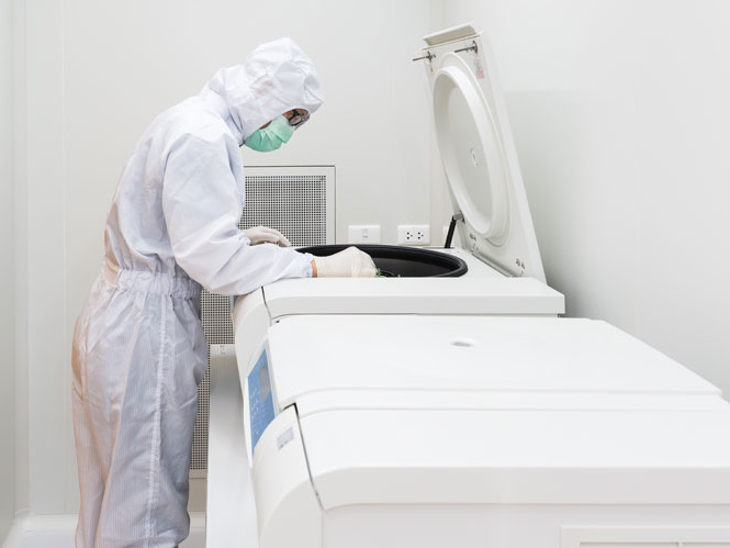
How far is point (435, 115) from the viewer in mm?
2323

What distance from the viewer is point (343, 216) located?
325cm

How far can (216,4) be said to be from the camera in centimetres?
311

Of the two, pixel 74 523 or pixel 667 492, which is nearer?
pixel 667 492

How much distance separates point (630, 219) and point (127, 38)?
2.07 metres

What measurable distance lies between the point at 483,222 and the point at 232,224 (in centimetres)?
61

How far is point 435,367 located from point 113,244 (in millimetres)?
1360

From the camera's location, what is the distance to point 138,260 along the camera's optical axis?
223 cm

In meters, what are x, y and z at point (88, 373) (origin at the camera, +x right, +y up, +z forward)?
(-0.69, -0.25, 2.26)

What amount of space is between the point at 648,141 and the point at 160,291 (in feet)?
4.08

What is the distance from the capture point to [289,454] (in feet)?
2.97

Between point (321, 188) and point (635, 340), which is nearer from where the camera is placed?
point (635, 340)

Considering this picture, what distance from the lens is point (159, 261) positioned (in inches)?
88.4

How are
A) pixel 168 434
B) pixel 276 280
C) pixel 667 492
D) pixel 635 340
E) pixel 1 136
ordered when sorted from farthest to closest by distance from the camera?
pixel 1 136
pixel 168 434
pixel 276 280
pixel 635 340
pixel 667 492

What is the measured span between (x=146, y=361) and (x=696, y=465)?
5.23 ft

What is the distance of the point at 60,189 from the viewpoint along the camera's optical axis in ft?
10.2

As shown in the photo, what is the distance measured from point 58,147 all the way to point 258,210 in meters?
0.71

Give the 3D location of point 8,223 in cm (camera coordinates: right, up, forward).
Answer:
(-115, 16, 291)

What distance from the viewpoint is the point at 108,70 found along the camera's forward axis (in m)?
3.08

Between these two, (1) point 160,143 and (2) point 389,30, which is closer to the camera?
(1) point 160,143

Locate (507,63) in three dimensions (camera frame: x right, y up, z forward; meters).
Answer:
(0.38, 0.56, 2.42)

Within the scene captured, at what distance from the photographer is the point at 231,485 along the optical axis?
5.33 ft

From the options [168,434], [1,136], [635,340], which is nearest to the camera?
[635,340]
